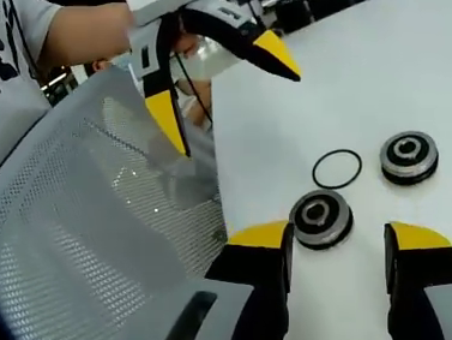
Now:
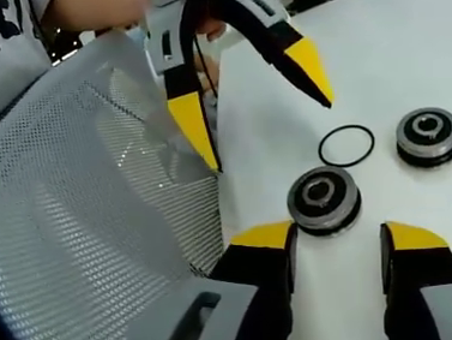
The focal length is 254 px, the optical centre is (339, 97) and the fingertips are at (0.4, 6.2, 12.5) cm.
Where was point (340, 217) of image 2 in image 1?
[336, 233]
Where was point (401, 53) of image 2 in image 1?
[383, 75]
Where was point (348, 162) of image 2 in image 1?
[339, 184]
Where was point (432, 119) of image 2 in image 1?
[411, 142]
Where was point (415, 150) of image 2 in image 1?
[397, 171]
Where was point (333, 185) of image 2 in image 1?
[328, 206]
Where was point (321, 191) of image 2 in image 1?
[318, 212]
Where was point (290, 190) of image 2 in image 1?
[291, 211]
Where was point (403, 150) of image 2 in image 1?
[387, 172]
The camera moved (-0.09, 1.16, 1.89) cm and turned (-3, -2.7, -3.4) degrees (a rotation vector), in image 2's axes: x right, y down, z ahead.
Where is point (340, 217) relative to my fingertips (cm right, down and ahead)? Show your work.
Same point in image 1: (336, 233)
Lens distortion: too large to triangulate
Estimated depth ≈ 12.2 cm
Right of the camera ≈ 0.1 cm
Down from the camera ≈ 6.2 cm
Offset = (right, down, depth) - fingertips = (0.1, 6.2, 12.2) - (0.4, 6.2, 12.5) = (-0.3, 0.0, -0.3) cm
Would the fingertips close on that exact spot? yes
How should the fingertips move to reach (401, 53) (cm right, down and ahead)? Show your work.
Same point in image 1: (383, 75)
Lens distortion: too large to triangulate
Estimated depth ≈ 28.2 cm
Right of the camera ≈ 7.1 cm
Down from the camera ≈ -5.0 cm
Offset = (right, down, depth) - fingertips = (7.1, -5.0, 28.2) - (0.4, 6.2, 12.5) = (6.7, -11.2, 15.7) cm
Would the fingertips close on that exact spot? no
